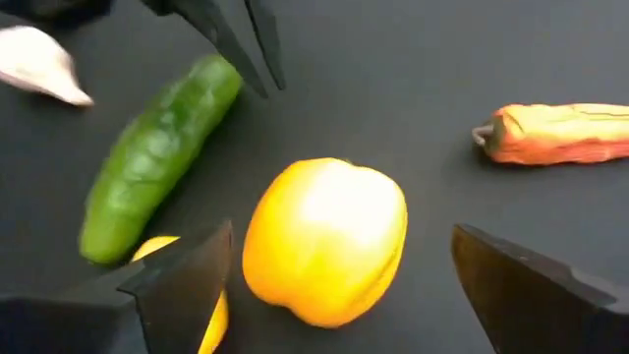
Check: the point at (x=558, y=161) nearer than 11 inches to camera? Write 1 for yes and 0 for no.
1
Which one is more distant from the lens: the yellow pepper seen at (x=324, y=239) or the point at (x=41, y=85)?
The point at (x=41, y=85).
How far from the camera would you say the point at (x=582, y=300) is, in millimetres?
61 millimetres.
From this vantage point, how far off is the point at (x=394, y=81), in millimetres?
256 millimetres.
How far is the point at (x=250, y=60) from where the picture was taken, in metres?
0.164 metres.
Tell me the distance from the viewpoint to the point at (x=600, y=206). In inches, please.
8.2 inches.
